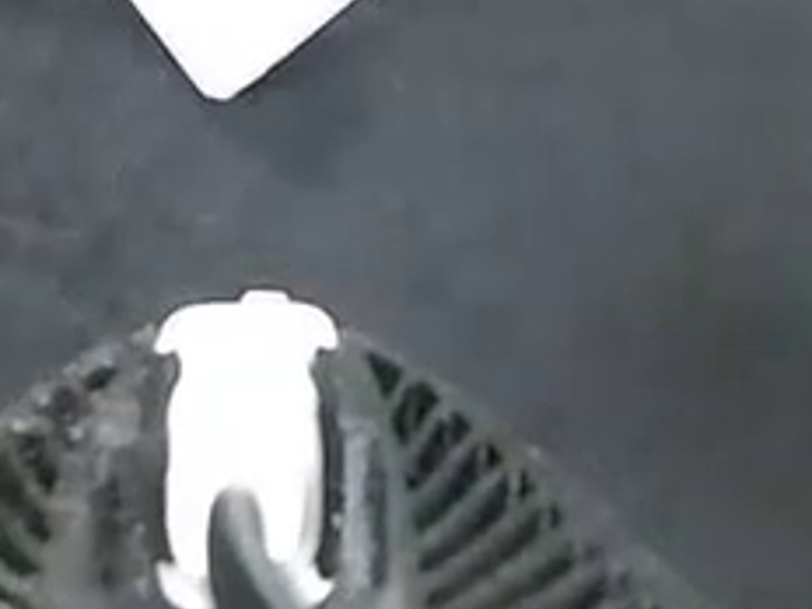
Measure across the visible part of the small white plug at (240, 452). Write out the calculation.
Real size ~ 1.2 cm
Edge pixels: (167, 454), (325, 451)
Apparent size = sqrt((325 - 167)**2 + (454 - 451)**2) = 158 px
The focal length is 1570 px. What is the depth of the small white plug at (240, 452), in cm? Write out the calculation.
Depth = focal length * real size / apparent size = 1570 * 1.2 / 158 = 11.9 cm
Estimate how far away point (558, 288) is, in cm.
25.6
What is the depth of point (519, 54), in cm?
25.5
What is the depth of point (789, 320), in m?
0.264
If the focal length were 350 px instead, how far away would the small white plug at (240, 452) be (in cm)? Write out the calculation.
Depth = focal length * real size / apparent size = 350 * 1.2 / 158 = 2.7 cm
